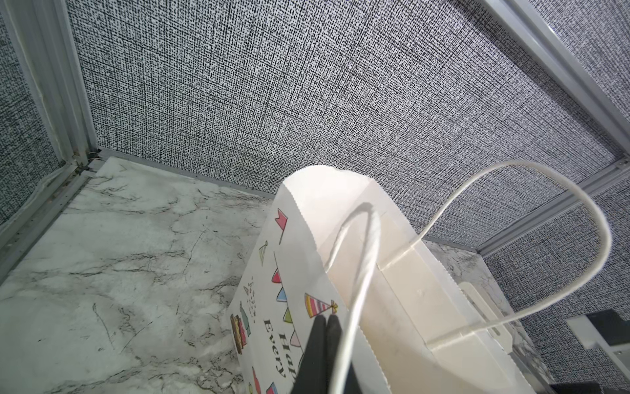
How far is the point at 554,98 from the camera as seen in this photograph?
0.456 meters

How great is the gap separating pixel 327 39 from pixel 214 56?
7.16 inches

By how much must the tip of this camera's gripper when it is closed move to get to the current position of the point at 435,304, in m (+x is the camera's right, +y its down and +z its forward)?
(0.107, 0.036, 0.103)

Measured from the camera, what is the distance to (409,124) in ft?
1.523

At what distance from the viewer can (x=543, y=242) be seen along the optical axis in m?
0.692

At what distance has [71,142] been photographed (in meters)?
0.354

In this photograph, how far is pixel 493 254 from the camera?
794 mm

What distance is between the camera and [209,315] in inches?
12.41

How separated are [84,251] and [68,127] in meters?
0.194

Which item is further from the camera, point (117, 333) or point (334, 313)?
point (117, 333)

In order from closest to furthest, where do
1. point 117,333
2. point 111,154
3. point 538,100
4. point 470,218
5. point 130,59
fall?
point 117,333, point 130,59, point 111,154, point 538,100, point 470,218

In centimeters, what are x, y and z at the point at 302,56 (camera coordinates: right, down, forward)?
(-2.5, -22.4, 36.3)

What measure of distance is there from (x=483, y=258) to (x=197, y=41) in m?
1.030

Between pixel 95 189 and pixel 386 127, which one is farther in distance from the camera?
pixel 386 127

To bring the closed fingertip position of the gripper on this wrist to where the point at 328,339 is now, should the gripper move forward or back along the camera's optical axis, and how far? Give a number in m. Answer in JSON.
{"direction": "back", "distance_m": 0.017}

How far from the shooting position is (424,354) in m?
0.191

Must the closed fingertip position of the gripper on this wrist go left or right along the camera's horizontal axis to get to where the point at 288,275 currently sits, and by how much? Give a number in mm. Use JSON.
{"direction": "left", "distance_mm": 20}

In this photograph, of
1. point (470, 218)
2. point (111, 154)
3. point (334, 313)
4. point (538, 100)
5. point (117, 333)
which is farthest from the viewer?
point (470, 218)

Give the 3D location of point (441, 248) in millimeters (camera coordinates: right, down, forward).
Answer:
(420, 148, 743)

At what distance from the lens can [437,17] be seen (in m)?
0.344

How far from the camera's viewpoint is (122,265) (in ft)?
0.995

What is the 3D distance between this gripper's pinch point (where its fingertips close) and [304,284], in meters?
0.040

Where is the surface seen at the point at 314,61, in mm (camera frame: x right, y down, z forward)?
(-6, -220, 369)

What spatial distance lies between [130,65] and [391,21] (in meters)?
0.411

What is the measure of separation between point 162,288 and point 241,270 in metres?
0.111

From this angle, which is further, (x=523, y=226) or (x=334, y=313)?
(x=523, y=226)

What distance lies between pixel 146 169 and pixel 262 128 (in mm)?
226
